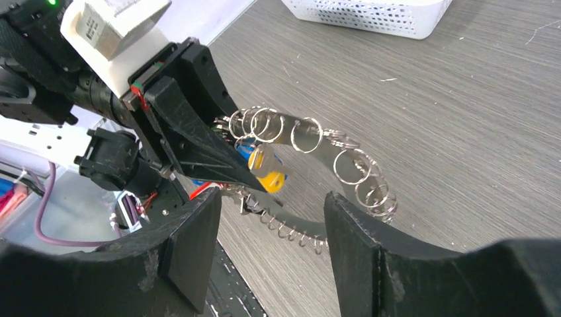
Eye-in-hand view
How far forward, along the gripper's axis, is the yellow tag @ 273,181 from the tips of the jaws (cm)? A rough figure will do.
6 cm.
